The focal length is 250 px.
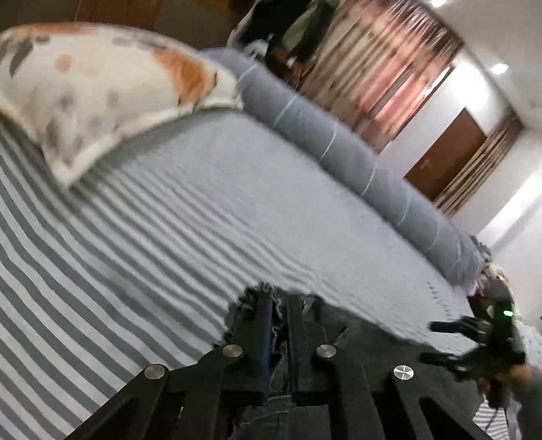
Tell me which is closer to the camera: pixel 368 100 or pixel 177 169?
pixel 177 169

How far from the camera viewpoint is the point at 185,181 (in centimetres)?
30.1

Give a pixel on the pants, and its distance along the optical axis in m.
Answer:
(276, 416), 0.127 m

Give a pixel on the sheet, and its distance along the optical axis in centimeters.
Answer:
[112,245], 17.8 centimeters

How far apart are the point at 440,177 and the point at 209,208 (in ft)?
12.785

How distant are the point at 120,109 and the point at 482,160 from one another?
421.4 cm

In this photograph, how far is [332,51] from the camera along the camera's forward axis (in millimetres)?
2698

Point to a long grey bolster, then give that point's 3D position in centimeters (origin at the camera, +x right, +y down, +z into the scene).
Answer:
(357, 155), at (30.0, -22.8, 81.7)

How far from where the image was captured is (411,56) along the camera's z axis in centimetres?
245.2

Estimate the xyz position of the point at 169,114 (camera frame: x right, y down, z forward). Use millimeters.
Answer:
(-150, -159, 328)

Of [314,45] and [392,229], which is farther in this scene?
[314,45]

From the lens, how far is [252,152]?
1.671ft

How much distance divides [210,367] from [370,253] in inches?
19.77

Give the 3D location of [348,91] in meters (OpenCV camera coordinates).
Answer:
(1.010, -1.718, 2.897)

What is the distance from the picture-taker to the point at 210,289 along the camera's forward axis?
21.2 cm

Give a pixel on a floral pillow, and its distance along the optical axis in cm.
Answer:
[104, 85], 18.8 cm

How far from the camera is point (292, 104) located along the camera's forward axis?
770 millimetres

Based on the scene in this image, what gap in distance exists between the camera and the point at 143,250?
7.69 inches

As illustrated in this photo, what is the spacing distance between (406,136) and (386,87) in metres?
0.755

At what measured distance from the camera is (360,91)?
2.862 m
